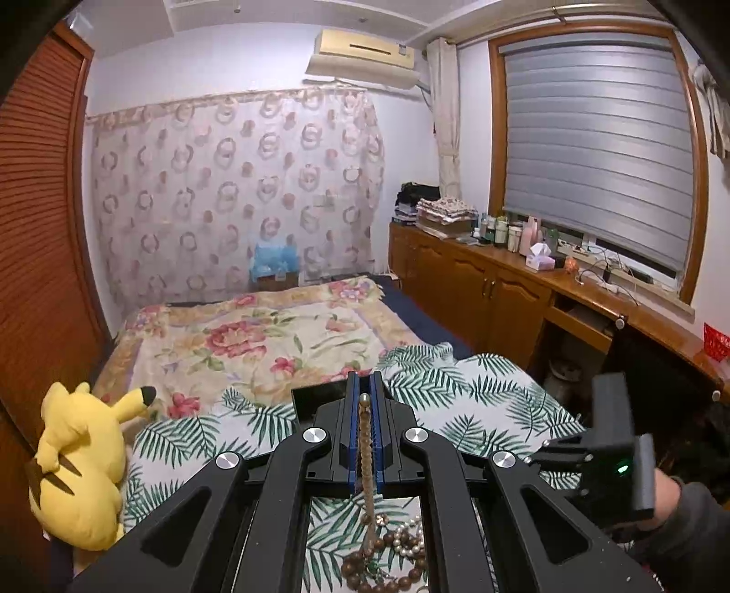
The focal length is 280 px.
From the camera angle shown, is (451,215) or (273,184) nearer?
(451,215)

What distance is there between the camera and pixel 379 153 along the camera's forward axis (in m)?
1.998

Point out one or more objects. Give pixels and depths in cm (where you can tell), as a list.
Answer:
- yellow plush toy (82, 456)
- floral bedspread (256, 338): 108.4 cm
- grey sleeve (684, 525)

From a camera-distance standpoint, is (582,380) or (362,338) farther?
(582,380)

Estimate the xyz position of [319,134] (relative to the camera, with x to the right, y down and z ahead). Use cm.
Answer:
(-33.8, -131.1, 177.3)

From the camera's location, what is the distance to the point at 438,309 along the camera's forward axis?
194.2cm

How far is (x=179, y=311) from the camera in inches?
47.22

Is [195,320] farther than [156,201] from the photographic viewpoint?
No

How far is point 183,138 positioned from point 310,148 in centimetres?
96.2

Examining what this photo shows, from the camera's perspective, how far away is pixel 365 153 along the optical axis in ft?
6.424

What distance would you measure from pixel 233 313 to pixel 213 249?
0.854 metres

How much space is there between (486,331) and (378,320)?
0.723 meters

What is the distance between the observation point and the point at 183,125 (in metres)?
1.322

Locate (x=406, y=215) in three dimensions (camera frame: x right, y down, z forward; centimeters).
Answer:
(33.7, -77.4, 216.7)

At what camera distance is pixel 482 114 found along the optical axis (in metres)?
1.593

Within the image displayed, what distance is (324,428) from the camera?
87mm

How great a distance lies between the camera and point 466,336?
1718 mm

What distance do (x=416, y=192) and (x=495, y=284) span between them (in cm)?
103.9
